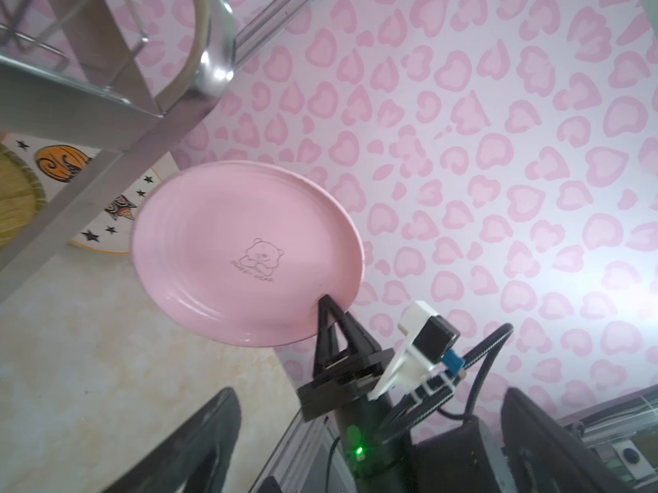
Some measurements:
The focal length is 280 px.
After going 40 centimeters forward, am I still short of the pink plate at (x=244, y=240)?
Nope.
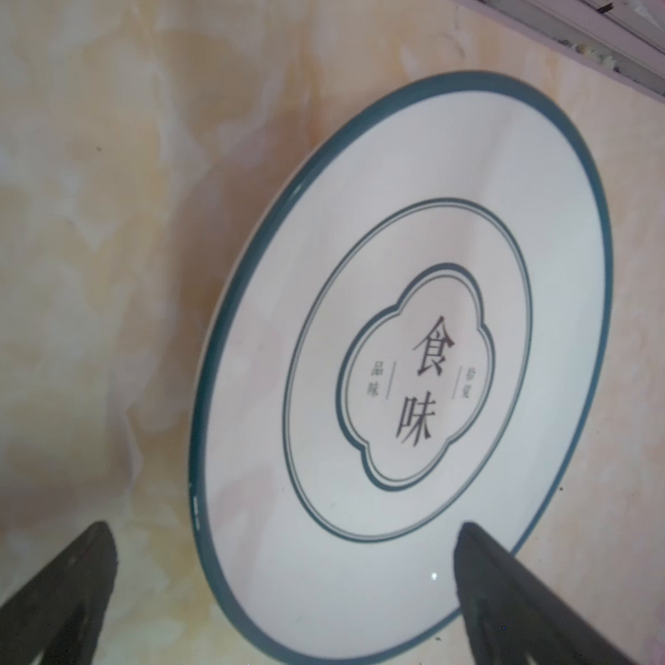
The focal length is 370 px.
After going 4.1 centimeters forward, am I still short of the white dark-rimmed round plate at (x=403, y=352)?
Yep.
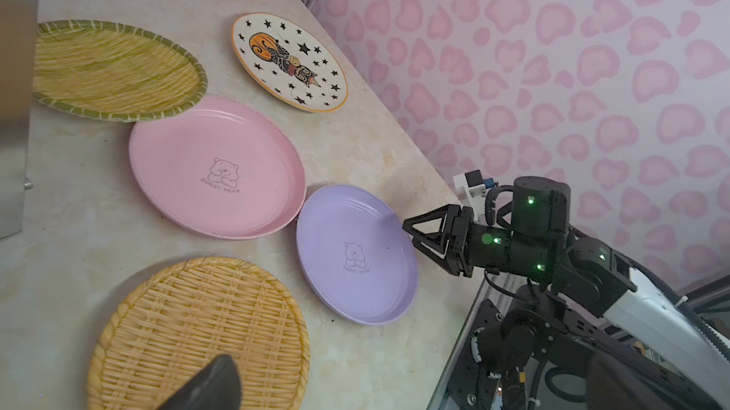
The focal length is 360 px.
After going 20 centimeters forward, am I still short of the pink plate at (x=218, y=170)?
Yep.
